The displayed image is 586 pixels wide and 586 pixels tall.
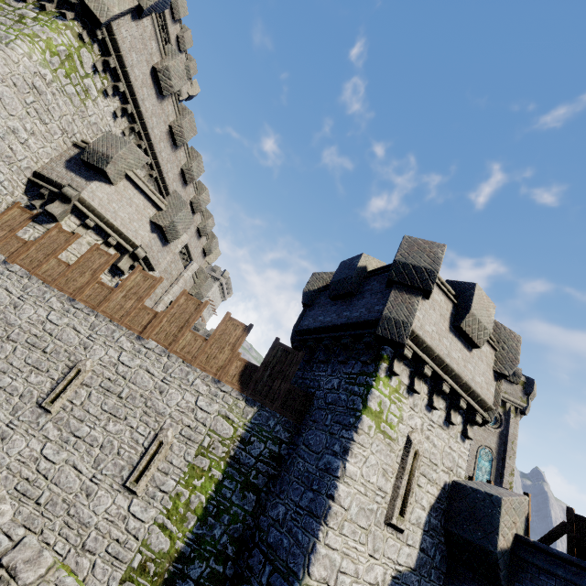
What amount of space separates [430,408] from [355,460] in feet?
11.0

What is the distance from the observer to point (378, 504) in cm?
731

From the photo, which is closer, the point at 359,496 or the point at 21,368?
the point at 359,496

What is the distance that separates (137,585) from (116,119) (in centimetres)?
1813

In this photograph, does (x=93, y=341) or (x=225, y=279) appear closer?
(x=93, y=341)

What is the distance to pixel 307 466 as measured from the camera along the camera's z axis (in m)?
7.90

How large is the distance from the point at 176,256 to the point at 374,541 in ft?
52.5

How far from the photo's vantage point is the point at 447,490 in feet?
28.8

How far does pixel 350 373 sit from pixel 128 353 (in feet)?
23.8

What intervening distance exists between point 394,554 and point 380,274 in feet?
25.8

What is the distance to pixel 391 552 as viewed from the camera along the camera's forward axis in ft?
23.8

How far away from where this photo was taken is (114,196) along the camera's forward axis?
13.0m

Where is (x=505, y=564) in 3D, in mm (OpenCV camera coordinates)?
(5199, 6631, 7156)

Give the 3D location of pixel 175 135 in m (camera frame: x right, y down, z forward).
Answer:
(-7.10, -9.53, 17.69)

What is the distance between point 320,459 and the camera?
7727 mm

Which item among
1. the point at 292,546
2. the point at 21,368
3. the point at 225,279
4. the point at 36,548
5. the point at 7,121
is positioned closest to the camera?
the point at 292,546

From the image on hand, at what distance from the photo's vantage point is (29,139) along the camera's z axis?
11633mm

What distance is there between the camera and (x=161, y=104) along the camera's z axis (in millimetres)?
16141

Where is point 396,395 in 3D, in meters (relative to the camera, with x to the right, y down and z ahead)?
(2.97, 2.92, 8.37)

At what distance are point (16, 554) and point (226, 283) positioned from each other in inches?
2612

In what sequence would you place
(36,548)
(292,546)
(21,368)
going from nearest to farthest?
(292,546), (36,548), (21,368)

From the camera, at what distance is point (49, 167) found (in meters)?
12.5

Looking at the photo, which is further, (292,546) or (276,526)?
(276,526)
